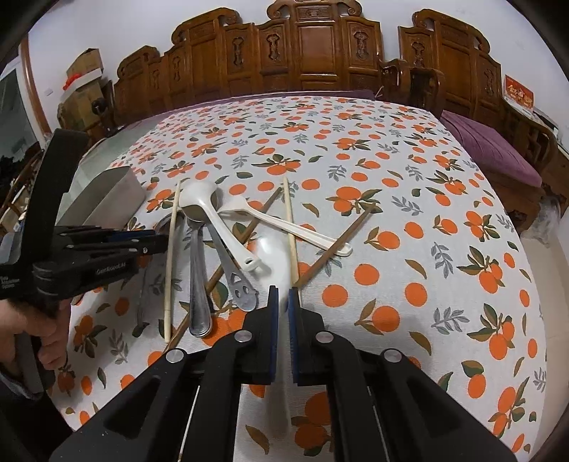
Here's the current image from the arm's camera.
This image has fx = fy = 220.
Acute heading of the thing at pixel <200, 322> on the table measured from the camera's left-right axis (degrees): 75°
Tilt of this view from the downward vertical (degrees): 42°
